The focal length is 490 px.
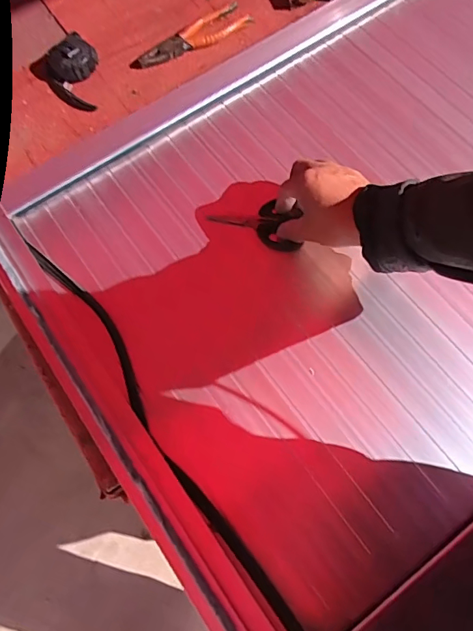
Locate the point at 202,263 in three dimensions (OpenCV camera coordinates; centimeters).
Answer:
(-3.9, -5.9, 55.7)

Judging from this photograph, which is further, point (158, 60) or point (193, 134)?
point (158, 60)

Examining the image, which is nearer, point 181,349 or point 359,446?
point 359,446

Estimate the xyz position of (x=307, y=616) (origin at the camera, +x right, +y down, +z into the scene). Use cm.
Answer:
(6.0, 25.3, 41.4)

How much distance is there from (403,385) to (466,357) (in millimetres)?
75

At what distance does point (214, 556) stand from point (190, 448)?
0.096 metres

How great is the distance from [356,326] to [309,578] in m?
0.244

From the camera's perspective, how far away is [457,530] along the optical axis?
443mm

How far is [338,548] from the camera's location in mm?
440

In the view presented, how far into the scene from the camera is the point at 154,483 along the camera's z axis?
1.481 feet

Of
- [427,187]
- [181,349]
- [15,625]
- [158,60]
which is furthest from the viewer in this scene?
[15,625]

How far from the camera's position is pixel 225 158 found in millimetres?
602

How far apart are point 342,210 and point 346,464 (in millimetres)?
240

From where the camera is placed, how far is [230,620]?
0.407 meters

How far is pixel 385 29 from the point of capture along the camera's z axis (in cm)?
68.4

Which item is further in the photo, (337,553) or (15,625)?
(15,625)

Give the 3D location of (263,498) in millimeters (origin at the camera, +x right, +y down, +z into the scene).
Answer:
(25, 171, 459)

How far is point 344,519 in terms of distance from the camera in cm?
45.0

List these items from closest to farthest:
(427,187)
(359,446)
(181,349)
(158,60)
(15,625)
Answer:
(427,187) → (359,446) → (181,349) → (158,60) → (15,625)

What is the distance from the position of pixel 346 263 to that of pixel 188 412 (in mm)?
234

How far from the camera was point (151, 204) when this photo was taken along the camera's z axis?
1.909ft

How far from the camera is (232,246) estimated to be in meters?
0.560

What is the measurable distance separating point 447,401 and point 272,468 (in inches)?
7.40
